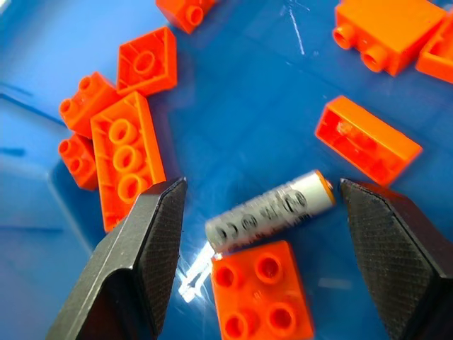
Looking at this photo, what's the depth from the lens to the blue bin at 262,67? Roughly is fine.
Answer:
Roughly 0.13 meters.
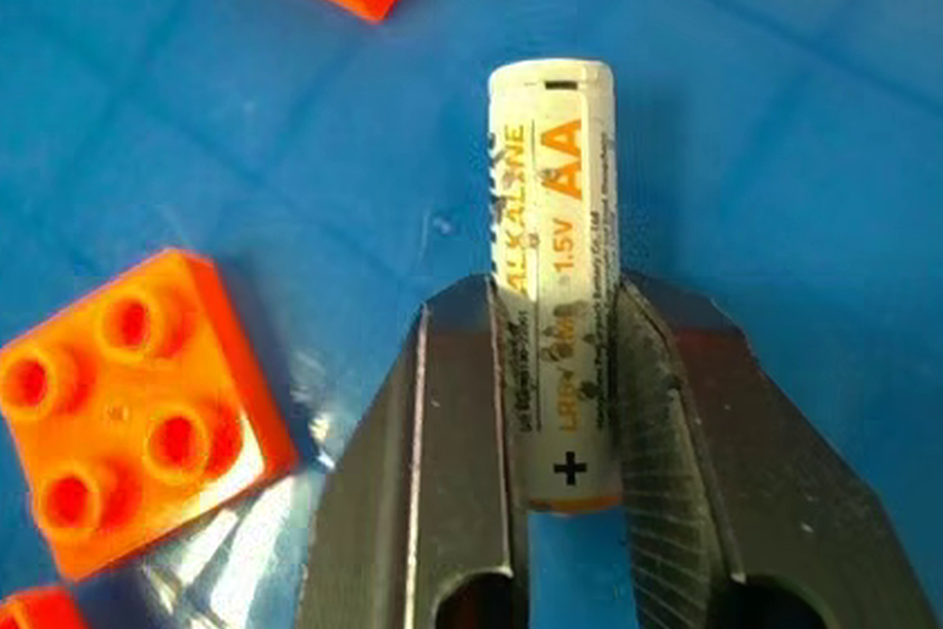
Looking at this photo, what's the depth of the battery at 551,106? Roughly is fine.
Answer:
Roughly 0.10 meters.
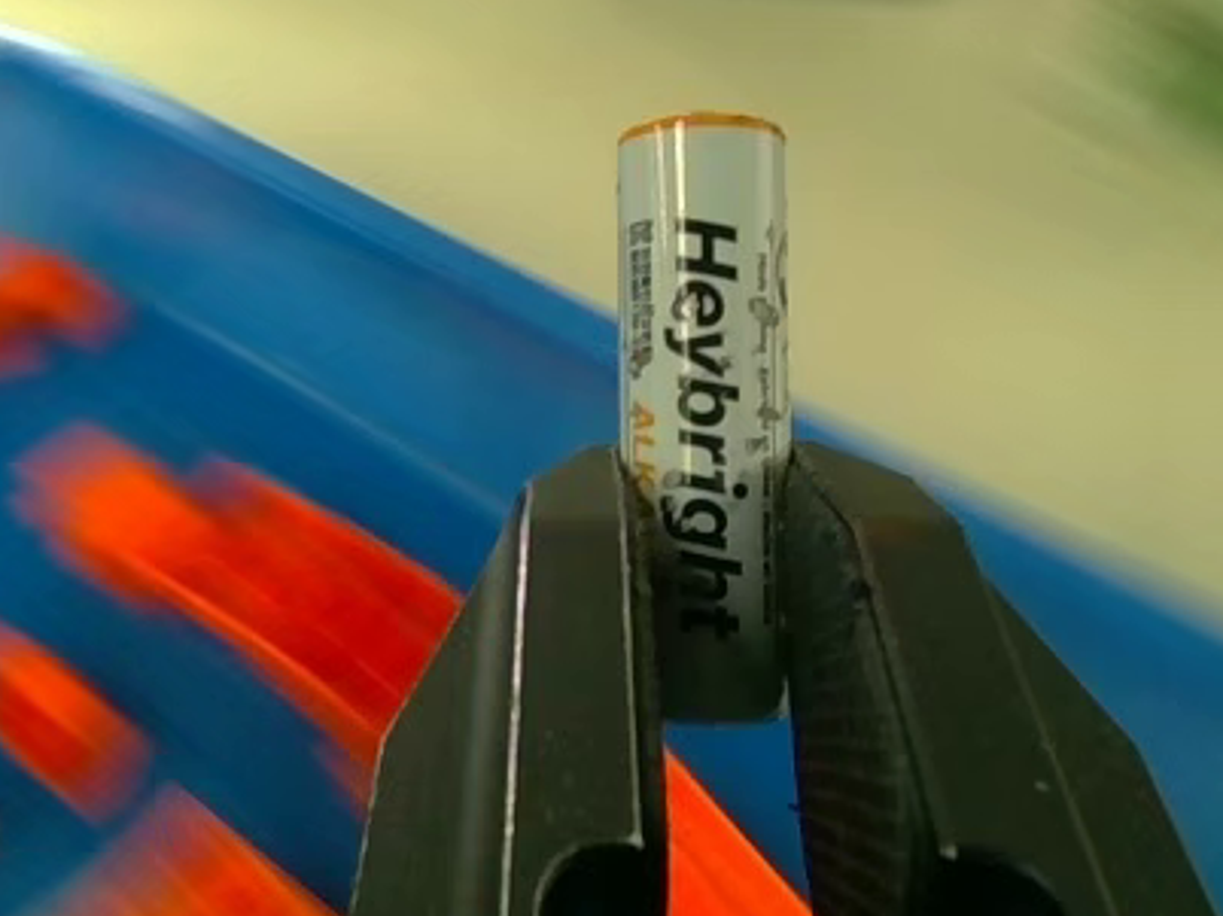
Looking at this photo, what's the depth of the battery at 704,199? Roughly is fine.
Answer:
Roughly 0.09 meters.
